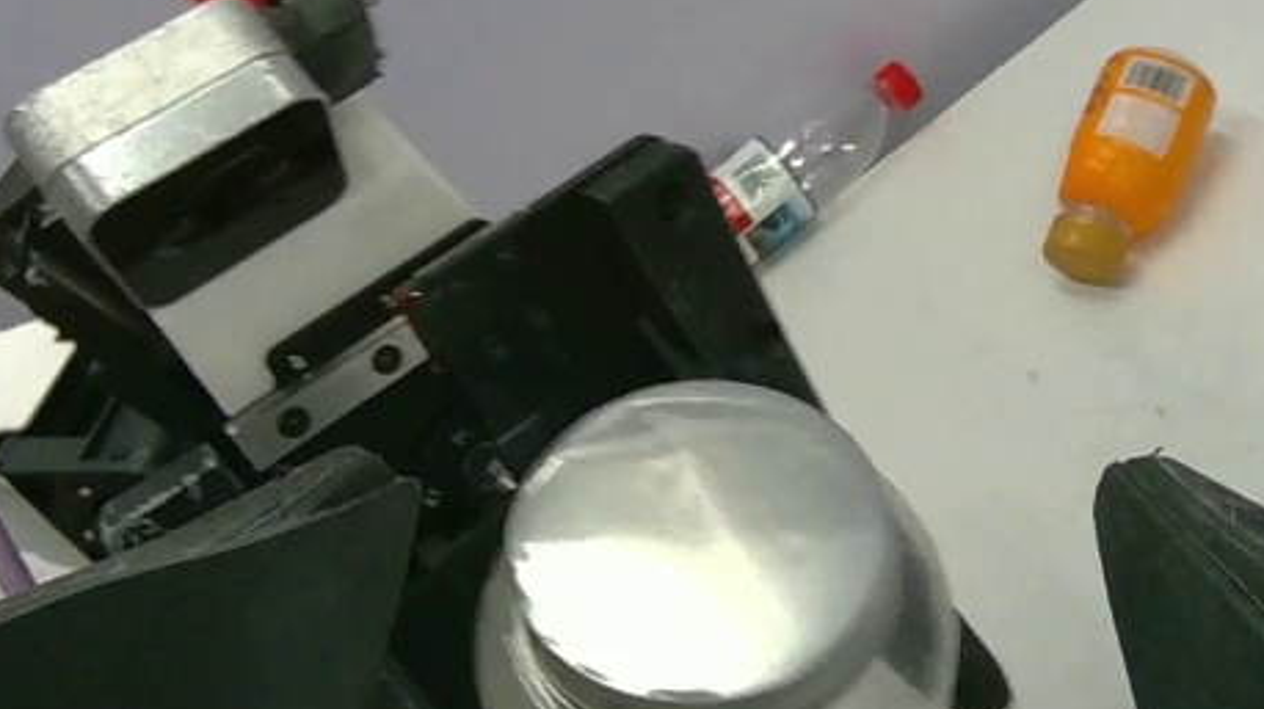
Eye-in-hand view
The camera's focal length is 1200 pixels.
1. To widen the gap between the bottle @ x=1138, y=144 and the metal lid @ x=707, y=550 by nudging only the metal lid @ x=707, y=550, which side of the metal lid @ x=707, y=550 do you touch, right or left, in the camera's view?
right
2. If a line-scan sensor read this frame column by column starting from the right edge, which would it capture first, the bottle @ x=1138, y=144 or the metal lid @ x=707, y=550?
the bottle
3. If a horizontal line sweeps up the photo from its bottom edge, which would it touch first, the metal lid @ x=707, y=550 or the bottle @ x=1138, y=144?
the metal lid
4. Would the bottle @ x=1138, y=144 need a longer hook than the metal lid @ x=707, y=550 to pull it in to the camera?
yes
